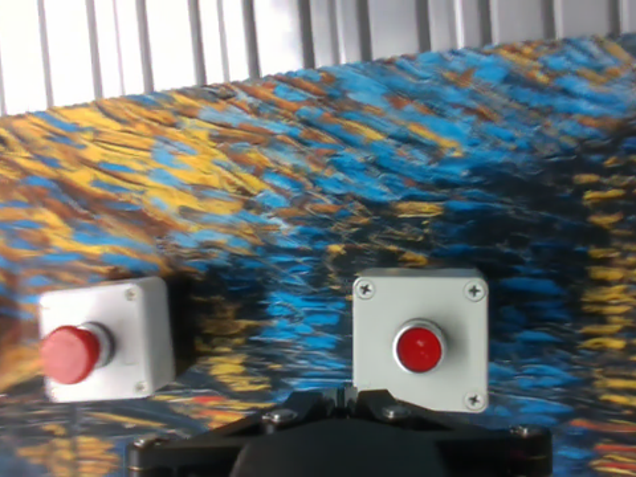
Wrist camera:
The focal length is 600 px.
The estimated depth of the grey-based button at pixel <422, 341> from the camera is 315 mm.
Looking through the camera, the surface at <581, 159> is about 380 mm away.
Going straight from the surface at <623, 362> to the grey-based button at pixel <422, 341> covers 163 mm.
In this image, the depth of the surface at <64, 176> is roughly 458 mm.
